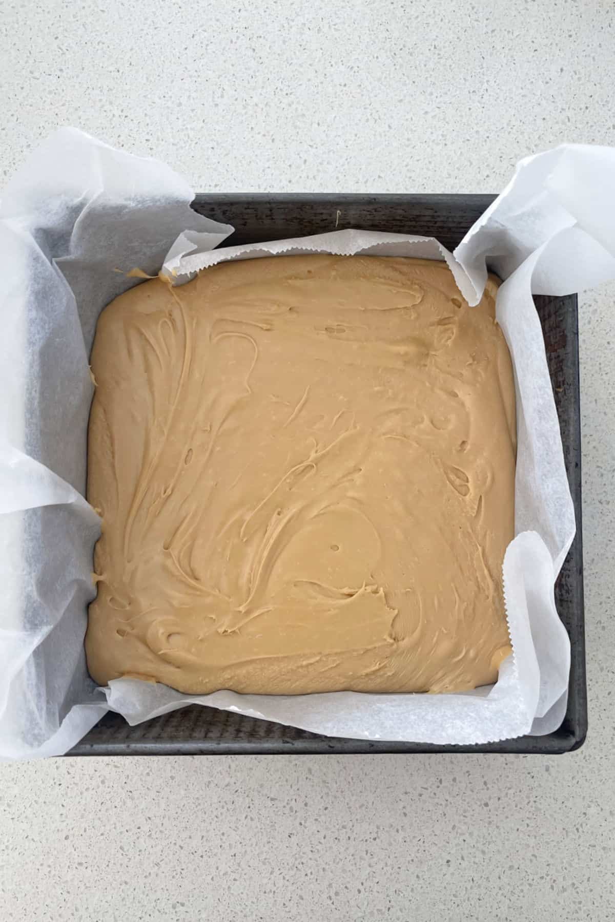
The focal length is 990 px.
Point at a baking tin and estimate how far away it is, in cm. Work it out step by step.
Location: (566, 401)
Edges: (331, 751), (442, 198)
Size in pixels = √((442 − 331)² + (751 − 198)²) = 564 px
Actual size ≈ 22.0 cm
Depth = focal length × actual size ÷ size in pixels = 990 × 22.0 ÷ 564 = 38.6 cm
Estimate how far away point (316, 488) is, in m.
0.403
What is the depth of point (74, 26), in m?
0.463
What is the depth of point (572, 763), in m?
0.447
